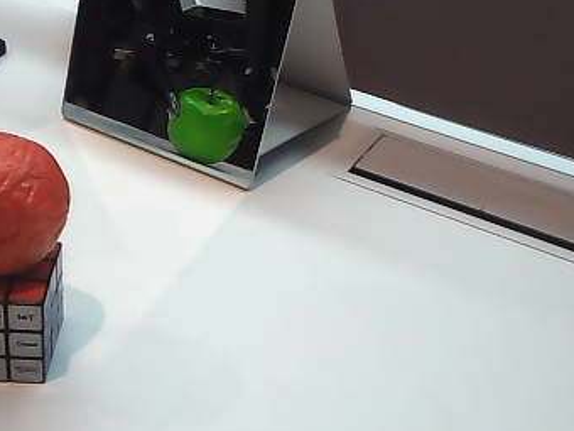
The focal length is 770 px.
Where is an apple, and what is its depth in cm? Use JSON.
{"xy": [206, 129], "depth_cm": 63.1}
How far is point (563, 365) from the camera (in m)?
0.510
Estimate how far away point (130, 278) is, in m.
0.520
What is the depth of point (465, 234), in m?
0.630
